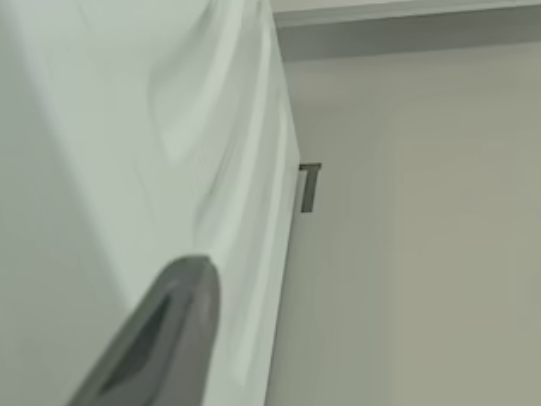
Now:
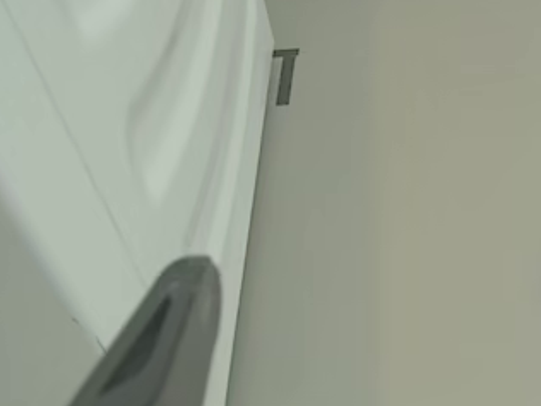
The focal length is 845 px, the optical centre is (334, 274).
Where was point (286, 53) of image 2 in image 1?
[310, 167]
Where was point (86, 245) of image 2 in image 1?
hidden
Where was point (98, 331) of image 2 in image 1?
hidden
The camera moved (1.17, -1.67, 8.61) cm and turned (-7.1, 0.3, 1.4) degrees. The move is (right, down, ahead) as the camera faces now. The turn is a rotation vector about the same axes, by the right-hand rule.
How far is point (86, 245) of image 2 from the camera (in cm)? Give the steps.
Match in image 1: hidden, so can't triangulate
Depth by eye ≈ 33.8 cm
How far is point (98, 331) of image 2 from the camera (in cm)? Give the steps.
Match in image 1: hidden, so can't triangulate
Depth by eye ≈ 34.5 cm
